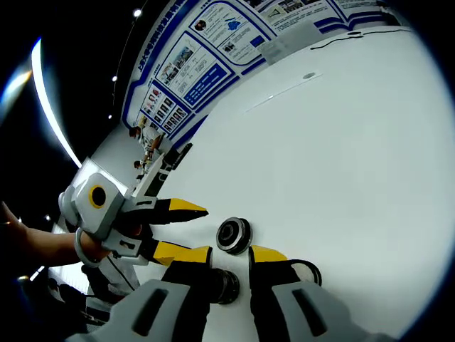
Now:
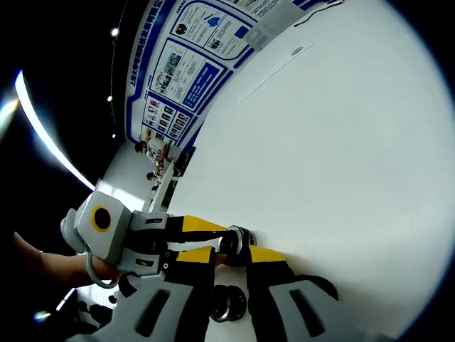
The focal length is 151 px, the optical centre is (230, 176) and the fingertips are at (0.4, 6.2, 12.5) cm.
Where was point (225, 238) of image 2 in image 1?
[224, 227]
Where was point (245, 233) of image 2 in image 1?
[244, 224]
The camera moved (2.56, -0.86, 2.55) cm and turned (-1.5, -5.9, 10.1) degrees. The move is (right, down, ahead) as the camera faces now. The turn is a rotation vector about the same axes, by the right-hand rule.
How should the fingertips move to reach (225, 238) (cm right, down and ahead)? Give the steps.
Match in image 1: (224, 227)
Lens distortion: small
Corrected for the turn = (224, 227) rotated by (1.5, 5.9, -10.1) degrees = (248, 222)
Shift in x = 248 - 225 = 23 px
Pixels from centre = 248 - 230 = 18 px
Depth = (focal length · move right - pixels from centre · move ahead) / shift = (151 · 2.56 - 18 · 2.55) / 23 = (386.56 - 45.9) / 23 = 340.66 / 23 = 14.8 cm
Right of the camera ≈ -0.6 cm
Down from the camera ≈ 6.4 cm
From the fingertips = (right, down, depth) - fingertips = (-0.6, 6.4, 14.8) - (0.4, 6.2, 12.5) = (-1.0, 0.2, 2.3) cm
Is that point where the fingertips would close? no
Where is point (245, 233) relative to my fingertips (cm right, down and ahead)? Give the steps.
Match in image 1: (244, 224)
Lens distortion: small
Corrected for the turn = (244, 224) rotated by (1.5, 5.9, -10.1) degrees = (268, 216)
Shift in x = 268 - 245 = 23 px
Pixels from centre = 268 - 230 = 38 px
Depth = (focal length · move right - pixels from centre · move ahead) / shift = (151 · 2.56 - 38 · 2.55) / 23 = (386.56 - 96.9) / 23 = 289.66 / 23 = 12.6 cm
Right of the camera ≈ 1.3 cm
Down from the camera ≈ 5.0 cm
From the fingertips = (right, down, depth) - fingertips = (1.3, 5.0, 12.6) - (0.4, 6.2, 12.5) = (0.9, -1.2, 0.1) cm
Is that point where the fingertips would close? maybe
